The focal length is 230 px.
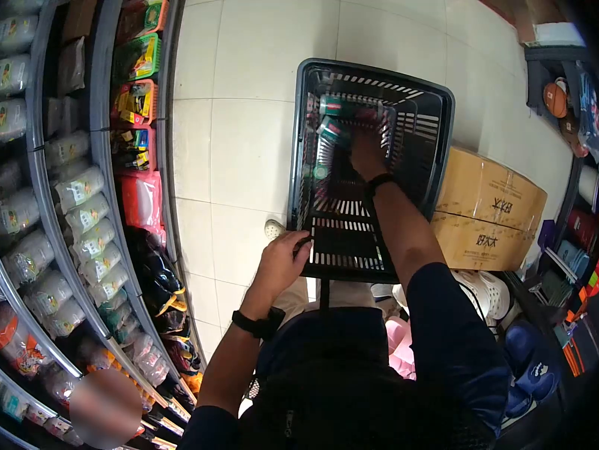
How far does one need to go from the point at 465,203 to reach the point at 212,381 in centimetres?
68.1

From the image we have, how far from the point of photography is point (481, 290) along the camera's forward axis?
0.549m

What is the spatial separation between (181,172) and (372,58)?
122.3cm

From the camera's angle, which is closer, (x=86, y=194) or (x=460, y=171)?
(x=460, y=171)

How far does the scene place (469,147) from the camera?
1024 mm

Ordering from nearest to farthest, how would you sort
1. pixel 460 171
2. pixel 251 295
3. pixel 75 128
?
pixel 251 295 < pixel 460 171 < pixel 75 128

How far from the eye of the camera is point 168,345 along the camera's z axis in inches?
66.12

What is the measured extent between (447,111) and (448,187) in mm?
185

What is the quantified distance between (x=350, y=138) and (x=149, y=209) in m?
1.091

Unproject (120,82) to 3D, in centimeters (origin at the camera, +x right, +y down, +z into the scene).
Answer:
(-86.3, -70.3, 70.9)

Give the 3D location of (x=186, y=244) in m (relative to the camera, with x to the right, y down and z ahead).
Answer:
(-0.776, 0.141, 1.451)

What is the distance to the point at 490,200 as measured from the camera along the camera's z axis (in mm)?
469

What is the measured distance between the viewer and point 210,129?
3.575 feet

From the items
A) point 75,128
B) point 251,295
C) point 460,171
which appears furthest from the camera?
point 75,128

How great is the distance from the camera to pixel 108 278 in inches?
30.76

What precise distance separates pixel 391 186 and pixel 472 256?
40.4cm

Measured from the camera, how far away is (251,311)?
370 mm

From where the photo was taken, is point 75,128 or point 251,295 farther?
point 75,128

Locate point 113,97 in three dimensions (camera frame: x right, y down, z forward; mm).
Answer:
(-904, -629, 724)

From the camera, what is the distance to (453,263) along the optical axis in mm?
545

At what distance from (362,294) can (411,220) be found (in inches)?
10.97

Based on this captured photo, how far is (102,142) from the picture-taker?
630 mm
